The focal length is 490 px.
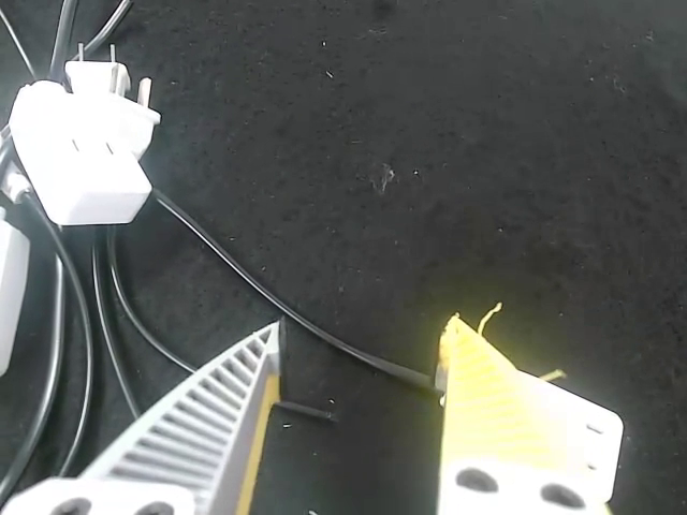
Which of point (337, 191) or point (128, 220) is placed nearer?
point (128, 220)

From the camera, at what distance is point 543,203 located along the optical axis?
228 mm

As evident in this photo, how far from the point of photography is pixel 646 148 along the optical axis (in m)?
0.253

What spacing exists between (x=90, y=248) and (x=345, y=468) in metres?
0.122

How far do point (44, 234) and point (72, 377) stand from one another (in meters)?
0.054

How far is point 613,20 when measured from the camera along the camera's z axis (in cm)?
29.8

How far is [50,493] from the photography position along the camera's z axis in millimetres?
64

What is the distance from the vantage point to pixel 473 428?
97mm

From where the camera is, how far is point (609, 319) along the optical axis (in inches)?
8.10

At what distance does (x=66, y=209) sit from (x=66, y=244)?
2.4 centimetres

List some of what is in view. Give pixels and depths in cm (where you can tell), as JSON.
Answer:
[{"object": "black cable", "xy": [253, 280]}, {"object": "white socket block", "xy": [81, 161], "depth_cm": 16.4}]

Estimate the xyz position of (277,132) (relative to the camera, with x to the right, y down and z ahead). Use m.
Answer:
(-0.025, -0.054, 0.224)

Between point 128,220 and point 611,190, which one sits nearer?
point 128,220

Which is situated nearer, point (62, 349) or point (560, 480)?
point (560, 480)

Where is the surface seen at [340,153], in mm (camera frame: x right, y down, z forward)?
(4, -45, 224)

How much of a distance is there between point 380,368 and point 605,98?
20.0 centimetres

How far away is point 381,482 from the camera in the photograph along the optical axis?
16.6cm

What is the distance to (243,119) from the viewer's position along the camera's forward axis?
22.4cm
